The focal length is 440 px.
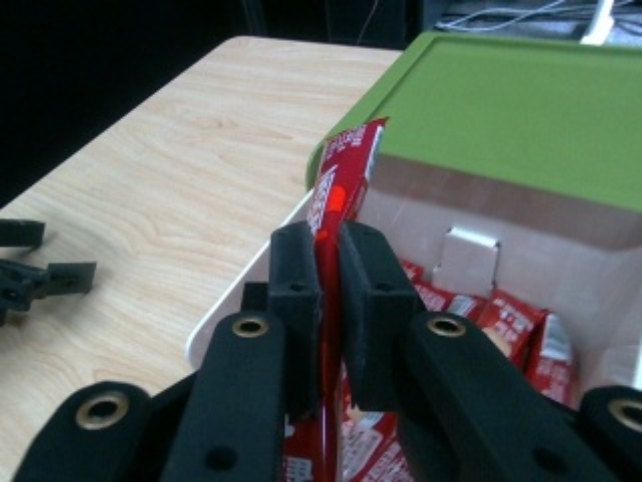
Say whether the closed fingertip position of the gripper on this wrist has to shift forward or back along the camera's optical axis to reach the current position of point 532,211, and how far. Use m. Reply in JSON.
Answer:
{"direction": "forward", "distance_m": 0.082}

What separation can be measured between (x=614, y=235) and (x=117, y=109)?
1.179 m

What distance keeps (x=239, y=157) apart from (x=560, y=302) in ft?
1.007

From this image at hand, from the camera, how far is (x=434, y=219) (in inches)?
9.00

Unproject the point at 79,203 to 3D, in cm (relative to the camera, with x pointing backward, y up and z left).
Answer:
(-41.4, 3.7, 24.2)

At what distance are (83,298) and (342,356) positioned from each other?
0.307 m

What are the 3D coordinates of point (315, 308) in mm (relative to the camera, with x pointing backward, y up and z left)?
(-76, -12, 1)

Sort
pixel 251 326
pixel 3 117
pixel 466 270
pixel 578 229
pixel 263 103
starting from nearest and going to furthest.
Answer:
1. pixel 251 326
2. pixel 578 229
3. pixel 466 270
4. pixel 263 103
5. pixel 3 117

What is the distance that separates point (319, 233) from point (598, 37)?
192.0 centimetres

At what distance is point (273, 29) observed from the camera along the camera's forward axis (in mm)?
1546

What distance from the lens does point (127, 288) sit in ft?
1.086

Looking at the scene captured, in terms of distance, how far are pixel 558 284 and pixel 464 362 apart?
0.577ft

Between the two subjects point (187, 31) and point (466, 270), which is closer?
point (466, 270)

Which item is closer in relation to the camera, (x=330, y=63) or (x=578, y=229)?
(x=578, y=229)

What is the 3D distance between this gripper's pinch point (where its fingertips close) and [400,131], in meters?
0.121

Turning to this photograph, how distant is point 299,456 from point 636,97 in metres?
0.215

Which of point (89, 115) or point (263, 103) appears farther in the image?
point (89, 115)

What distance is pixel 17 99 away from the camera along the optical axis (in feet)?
2.840

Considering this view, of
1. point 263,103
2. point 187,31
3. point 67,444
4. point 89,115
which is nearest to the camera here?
point 67,444

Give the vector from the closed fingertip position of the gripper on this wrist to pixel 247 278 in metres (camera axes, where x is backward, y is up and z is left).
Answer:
(-0.067, -0.009, 0.029)

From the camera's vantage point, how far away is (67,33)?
0.932 metres

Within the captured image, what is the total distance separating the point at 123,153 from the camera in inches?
18.25

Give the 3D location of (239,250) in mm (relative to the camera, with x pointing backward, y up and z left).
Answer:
(-343, -7, 65)

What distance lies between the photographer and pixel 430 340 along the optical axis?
0.070 metres

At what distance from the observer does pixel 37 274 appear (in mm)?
282

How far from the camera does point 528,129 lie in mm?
200

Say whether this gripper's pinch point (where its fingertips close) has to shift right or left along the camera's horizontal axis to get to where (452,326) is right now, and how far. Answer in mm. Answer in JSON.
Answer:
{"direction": "right", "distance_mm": 23}
